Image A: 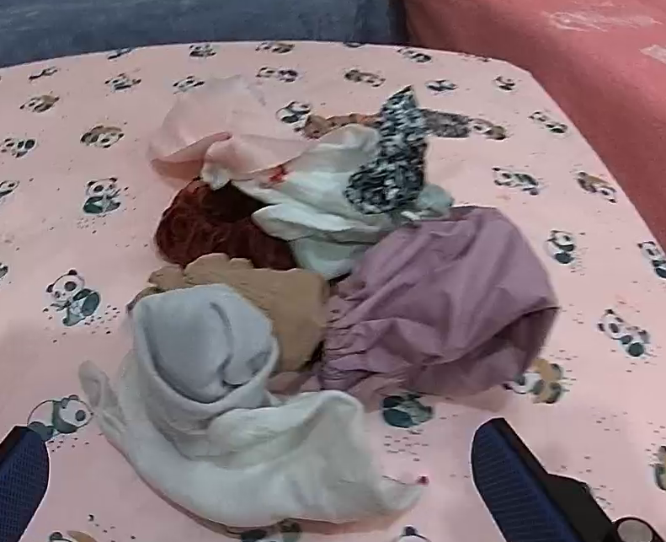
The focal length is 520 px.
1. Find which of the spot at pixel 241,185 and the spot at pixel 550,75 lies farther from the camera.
the spot at pixel 550,75
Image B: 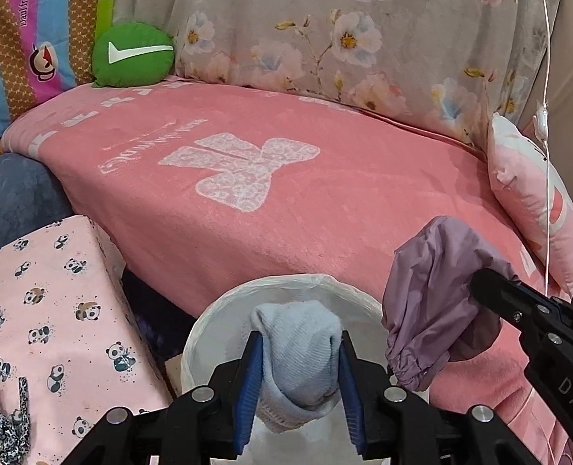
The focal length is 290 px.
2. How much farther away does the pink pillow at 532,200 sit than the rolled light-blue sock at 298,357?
about 0.302 m
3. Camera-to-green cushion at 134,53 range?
about 0.856 m
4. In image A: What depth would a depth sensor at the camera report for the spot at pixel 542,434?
about 0.222 m
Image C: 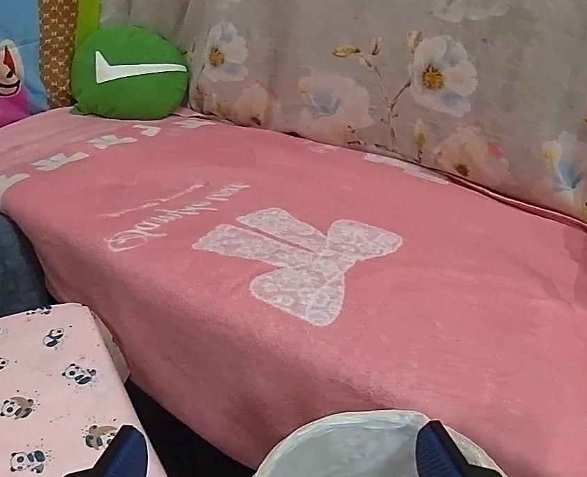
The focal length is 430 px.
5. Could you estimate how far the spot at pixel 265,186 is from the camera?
about 0.748 m
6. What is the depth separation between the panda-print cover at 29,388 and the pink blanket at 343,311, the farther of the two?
about 0.114 m
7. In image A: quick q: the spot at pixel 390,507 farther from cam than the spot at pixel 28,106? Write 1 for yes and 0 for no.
0
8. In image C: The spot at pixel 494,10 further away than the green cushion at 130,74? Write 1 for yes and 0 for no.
0
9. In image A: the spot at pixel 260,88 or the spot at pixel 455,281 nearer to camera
the spot at pixel 455,281
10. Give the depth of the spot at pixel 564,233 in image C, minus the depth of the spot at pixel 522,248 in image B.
0.302 m
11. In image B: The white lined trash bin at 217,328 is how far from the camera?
about 0.293 m
